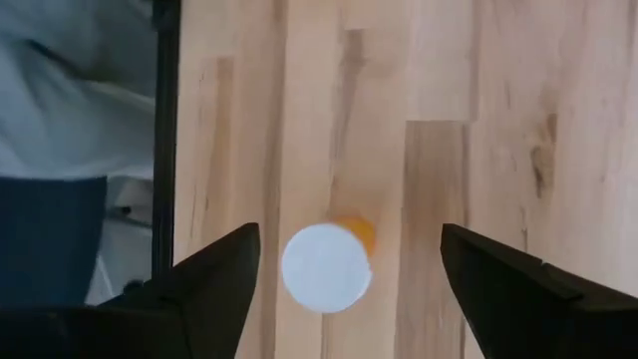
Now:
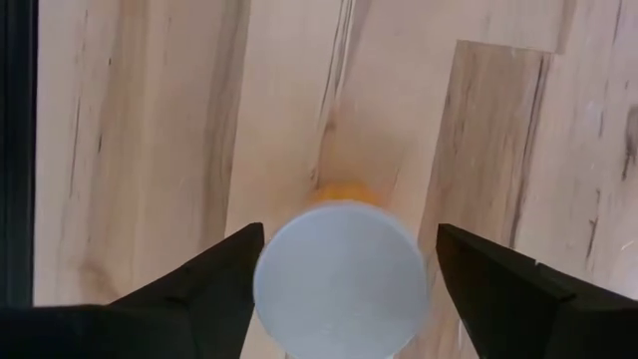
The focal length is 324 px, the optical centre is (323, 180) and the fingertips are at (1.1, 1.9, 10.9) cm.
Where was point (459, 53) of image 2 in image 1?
[408, 129]
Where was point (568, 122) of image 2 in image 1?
[489, 164]
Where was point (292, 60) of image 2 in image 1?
[308, 146]
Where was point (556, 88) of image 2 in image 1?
[476, 143]
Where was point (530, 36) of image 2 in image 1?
[452, 113]
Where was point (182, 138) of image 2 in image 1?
[251, 194]
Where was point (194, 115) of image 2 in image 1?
[257, 180]
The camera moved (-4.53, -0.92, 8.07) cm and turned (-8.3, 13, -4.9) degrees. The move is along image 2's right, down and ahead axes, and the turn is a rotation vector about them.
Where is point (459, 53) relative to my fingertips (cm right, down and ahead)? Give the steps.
Match in image 1: (408, 129)
Lens distortion: small
Without the rotation = (408, 129) rotated by (8.3, -13, 4.9) degrees = (340, 86)
Disparity in x = 340 − 459 = -119 px
Pixels from centre = 340 − 323 = 17 px
Depth = (focal length × move right − pixels from centre × move ahead) ÷ disparity = (324 × (-4.53) − 17 × 8.07) ÷ (-119) = (-1467.72 − 137.19) ÷ (-119) = -1604.91 ÷ (-119) = 13.5 cm
Right of the camera = (x − centre x) × depth ÷ focal length = (459 − 323) × 13.5 ÷ 324 = 5.7 cm
Down from the camera = (y − centre y) × depth ÷ focal length = (53 − 180) × 13.5 ÷ 324 = -5.3 cm
From the fingertips = (right, down, depth) − fingertips = (5.7, -5.3, 13.5) − (1.1, 1.9, 10.9) = (4.6, -7.2, 2.6) cm
Between the fingers? no
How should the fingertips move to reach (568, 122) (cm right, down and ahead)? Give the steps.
Match in image 1: (489, 164)
Lens distortion: small
Without the rotation = (489, 164) rotated by (8.3, -13, 4.9) degrees = (409, 130)
Disparity in x = 409 − 568 = -159 px
Pixels from centre = 409 − 323 = 86 px
Depth = (focal length × move right − pixels from centre × move ahead) ÷ disparity = (324 × (-4.53) − 86 × 8.07) ÷ (-159) = (-1467.72 − 694.02) ÷ (-159) = -2161.74 ÷ (-159) = 13.6 cm
Right of the camera = (x − centre x) × depth ÷ focal length = (568 − 323) × 13.6 ÷ 324 = 10.3 cm
Down from the camera = (y − centre y) × depth ÷ focal length = (122 − 180) × 13.6 ÷ 324 = -2.4 cm
From the fingertips = (right, down, depth) − fingertips = (10.3, -2.4, 13.6) − (1.1, 1.9, 10.9) = (9.2, -4.3, 2.7) cm
Between the fingers? no
